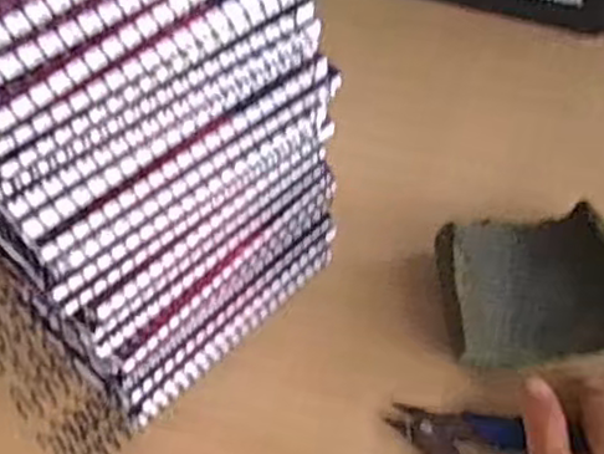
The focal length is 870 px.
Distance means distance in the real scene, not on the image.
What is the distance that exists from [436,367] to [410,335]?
0.076 feet

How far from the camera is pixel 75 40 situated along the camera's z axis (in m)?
0.241

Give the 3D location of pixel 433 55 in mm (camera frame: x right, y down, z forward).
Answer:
(78, -102, 511)

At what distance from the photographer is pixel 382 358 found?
420 millimetres

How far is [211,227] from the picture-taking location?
35.2 cm

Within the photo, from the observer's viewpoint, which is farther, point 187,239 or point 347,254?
point 347,254

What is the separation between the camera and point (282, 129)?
339mm

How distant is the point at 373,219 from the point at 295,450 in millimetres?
141

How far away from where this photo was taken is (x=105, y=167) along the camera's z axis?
28.9 cm

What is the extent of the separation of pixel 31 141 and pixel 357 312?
0.225m

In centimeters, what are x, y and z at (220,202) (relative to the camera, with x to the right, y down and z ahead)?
(-3.2, -1.0, 34.5)

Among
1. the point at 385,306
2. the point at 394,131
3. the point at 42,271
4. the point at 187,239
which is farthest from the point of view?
the point at 394,131

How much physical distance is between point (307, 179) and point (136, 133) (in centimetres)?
11.5

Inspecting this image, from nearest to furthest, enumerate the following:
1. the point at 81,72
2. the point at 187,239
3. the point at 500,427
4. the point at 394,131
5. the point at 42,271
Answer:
the point at 81,72, the point at 42,271, the point at 187,239, the point at 500,427, the point at 394,131

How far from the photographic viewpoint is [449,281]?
0.404 metres

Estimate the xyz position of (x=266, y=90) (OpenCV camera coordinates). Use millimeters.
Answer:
(-13, -50, 317)

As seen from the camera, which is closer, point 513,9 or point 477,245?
point 477,245

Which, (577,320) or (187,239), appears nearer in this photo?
(187,239)

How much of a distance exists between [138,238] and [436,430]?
162 millimetres

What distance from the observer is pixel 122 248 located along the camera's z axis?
318mm

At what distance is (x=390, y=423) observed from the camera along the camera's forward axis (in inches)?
15.44

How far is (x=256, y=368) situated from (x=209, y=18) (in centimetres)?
20.1

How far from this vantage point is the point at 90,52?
24.6 cm
